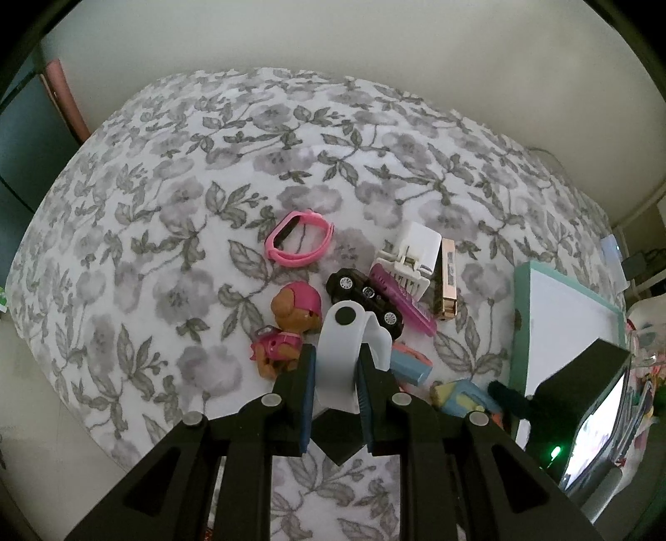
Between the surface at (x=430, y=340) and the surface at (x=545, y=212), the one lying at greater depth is the surface at (x=545, y=212).
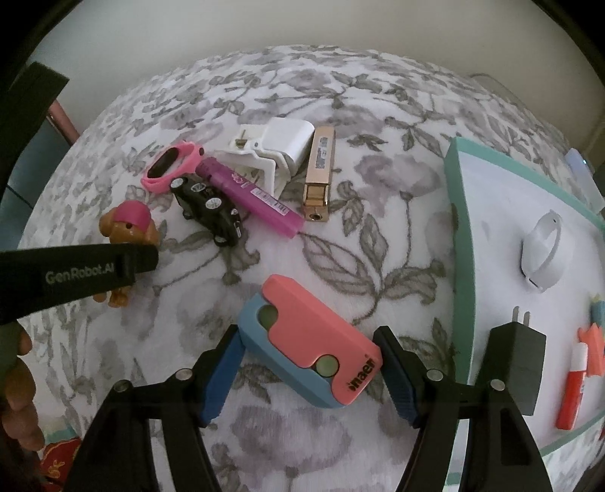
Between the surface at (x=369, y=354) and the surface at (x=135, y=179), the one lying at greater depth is the surface at (x=135, y=179).
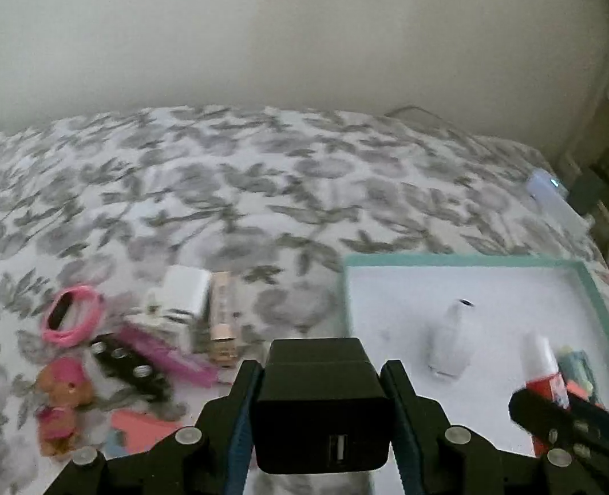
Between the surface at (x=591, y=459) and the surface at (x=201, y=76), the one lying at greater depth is the surface at (x=201, y=76).
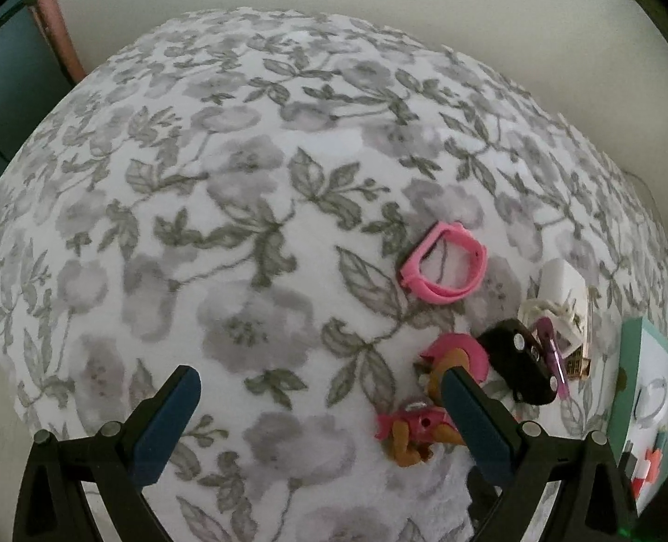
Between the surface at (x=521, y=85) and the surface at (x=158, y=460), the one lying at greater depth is the surface at (x=521, y=85).
